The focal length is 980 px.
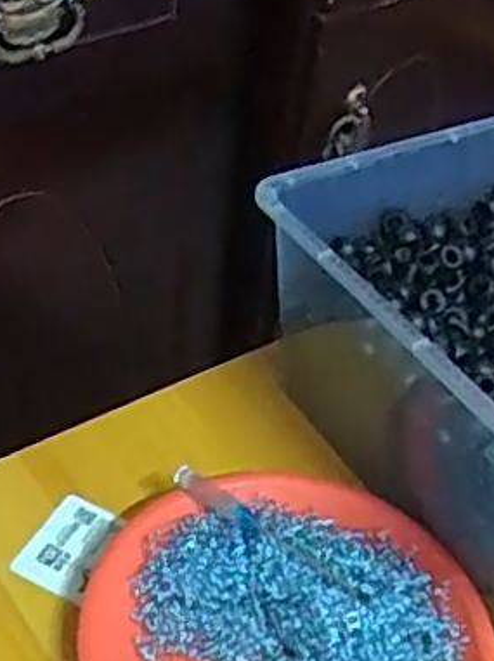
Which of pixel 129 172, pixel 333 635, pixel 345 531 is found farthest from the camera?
pixel 129 172

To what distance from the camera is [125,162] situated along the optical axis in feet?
2.160

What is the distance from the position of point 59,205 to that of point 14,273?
0.202 ft

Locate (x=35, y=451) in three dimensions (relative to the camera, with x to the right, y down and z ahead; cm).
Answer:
(-12.4, 7.1, 57.0)

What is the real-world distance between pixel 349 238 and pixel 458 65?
0.278 meters

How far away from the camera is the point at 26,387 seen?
74.3 centimetres

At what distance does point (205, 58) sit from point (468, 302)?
0.741 ft

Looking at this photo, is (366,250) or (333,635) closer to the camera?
(333,635)

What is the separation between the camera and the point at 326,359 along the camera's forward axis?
0.641 meters

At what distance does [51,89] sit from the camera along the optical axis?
0.577 m

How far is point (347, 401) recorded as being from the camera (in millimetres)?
631

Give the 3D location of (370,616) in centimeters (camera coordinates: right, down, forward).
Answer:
(5.9, 13.8, 47.9)

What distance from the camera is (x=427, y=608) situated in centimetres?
49.2

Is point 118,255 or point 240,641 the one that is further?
point 118,255

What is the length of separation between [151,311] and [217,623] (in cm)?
32.0

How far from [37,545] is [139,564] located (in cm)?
6.5

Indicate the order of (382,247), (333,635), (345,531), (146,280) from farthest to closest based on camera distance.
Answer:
(146,280)
(382,247)
(345,531)
(333,635)

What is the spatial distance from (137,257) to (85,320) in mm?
64

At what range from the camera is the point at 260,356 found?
653mm

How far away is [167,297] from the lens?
754mm

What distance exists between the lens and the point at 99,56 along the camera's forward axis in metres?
0.582

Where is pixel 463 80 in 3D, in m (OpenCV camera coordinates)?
(0.180, -0.208, 0.834)
